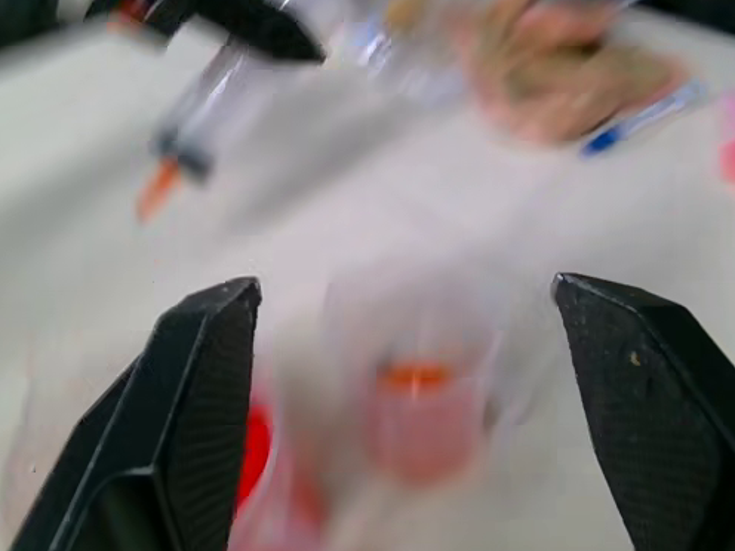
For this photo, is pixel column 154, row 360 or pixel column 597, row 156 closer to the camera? Pixel column 154, row 360.
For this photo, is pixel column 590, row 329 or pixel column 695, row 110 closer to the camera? Pixel column 590, row 329.
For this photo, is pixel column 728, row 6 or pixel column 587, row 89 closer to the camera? Pixel column 587, row 89.
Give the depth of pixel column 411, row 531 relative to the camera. About 276mm.
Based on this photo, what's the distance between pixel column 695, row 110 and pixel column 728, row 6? About 494mm.
